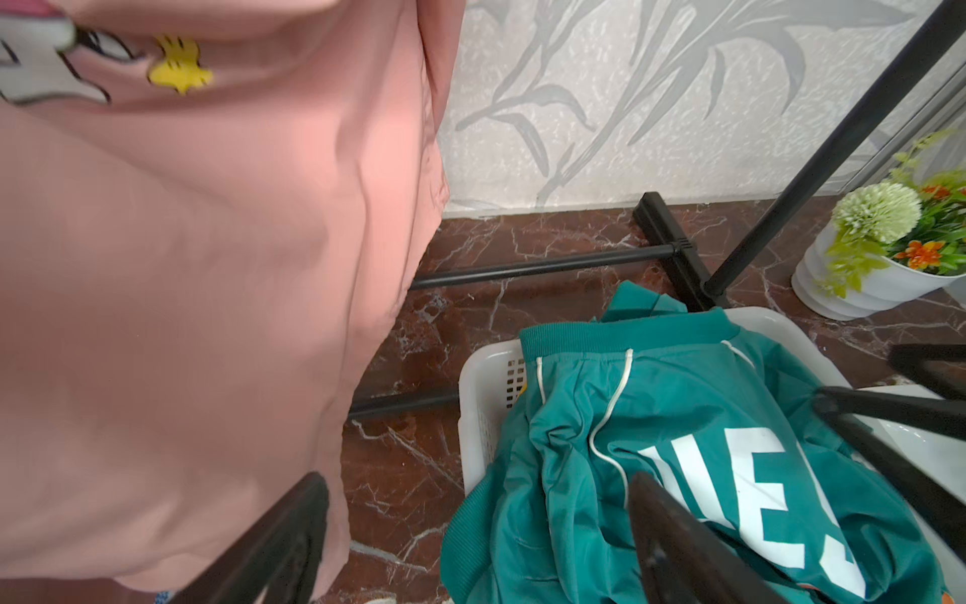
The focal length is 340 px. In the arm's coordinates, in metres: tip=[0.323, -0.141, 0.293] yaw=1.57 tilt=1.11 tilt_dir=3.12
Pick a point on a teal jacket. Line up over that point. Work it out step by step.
Teal jacket: at (662, 393)
Spot straight below the gripper: (470, 538)
Error right in the image: about 0.136 m
Error up in the image: about 0.079 m
Image right, in the arm's axes = (cos(yaw), sin(yaw)) = (cos(1.57), sin(1.57)) = (0.001, 1.000)
Image up, in the arm's axes = (-sin(yaw), cos(yaw)) = (-1.000, 0.001)
Move = error right * image right + error up * image up = 0.136 * (0.001, 1.000) + 0.079 * (-1.000, 0.001) = (-0.079, 0.136) m
New position = tip + move = (0.323, -0.141) + (-0.079, 0.136) = (0.244, -0.005) m
Length of the move = sqrt((-0.079)^2 + 0.136^2) = 0.157 m
Lined up already (within 0.02 m)? 0.157 >= 0.02, so no
